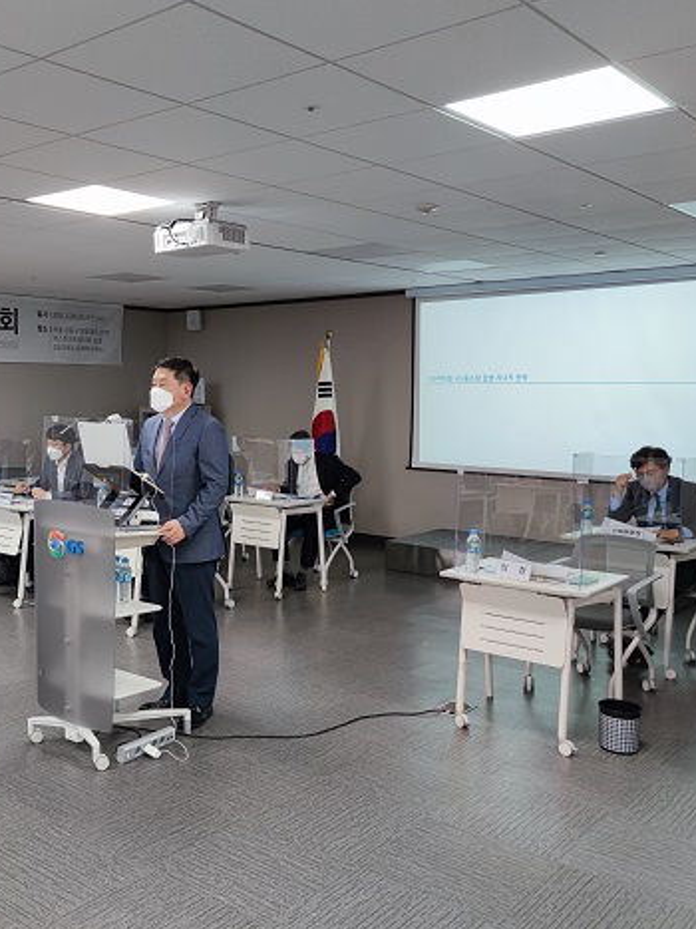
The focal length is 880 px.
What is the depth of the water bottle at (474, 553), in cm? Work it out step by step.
Endpoints: (473, 528), (473, 572)
True size ≈ 21.7 cm
Apparent size = 572 - 528 = 44 px
Distance = focal length × true size / apparent size = 880 × 21.7 / 44 = 434.0 cm
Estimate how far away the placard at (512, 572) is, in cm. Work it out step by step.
Endpoints: (493, 570), (531, 575)
True size ≈ 17.9 cm
Apparent size = √((531 - 493)² + (575 - 570)²) = 38 px
Distance = focal length × true size / apparent size = 880 × 17.9 / 38 = 414.5 cm
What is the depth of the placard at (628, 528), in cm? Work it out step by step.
Endpoints: (601, 524), (657, 539)
True size ≈ 35.3 cm
Apparent size = √((657 - 601)² + (539 - 524)²) = 58 px
Distance = focal length × true size / apparent size = 880 × 35.3 / 58 = 535.6 cm
